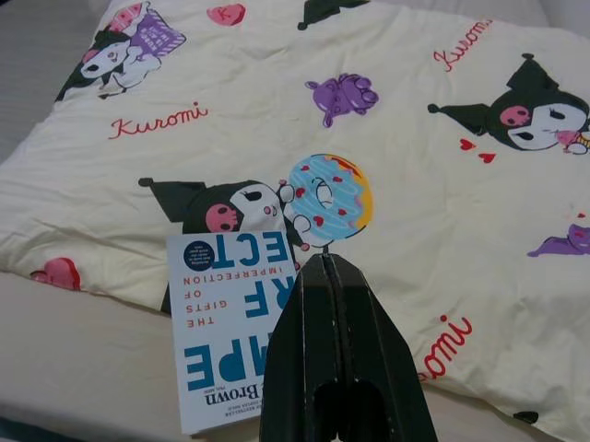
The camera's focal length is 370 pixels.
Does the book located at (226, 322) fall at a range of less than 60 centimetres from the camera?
yep
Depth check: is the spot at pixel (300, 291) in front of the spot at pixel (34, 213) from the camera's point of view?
yep
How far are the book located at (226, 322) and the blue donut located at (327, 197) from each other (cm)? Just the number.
20.2
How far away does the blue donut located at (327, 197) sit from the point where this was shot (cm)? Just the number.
49.3
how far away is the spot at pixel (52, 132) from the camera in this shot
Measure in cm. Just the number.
55.6
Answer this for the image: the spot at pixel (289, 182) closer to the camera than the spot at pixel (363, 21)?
yep
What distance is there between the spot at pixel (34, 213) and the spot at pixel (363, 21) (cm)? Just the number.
59.7
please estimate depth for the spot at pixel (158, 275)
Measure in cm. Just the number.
44.9
